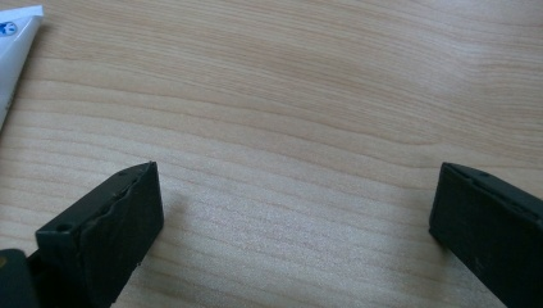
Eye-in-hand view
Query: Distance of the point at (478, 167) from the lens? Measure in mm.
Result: 108mm.
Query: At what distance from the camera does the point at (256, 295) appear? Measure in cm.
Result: Around 8.7cm.
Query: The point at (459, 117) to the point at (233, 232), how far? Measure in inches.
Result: Close to 4.1in.
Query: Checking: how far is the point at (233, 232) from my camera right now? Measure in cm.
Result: I'd say 9.6cm.
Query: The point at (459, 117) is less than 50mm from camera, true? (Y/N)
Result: N
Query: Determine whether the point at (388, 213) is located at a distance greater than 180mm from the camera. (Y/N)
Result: N
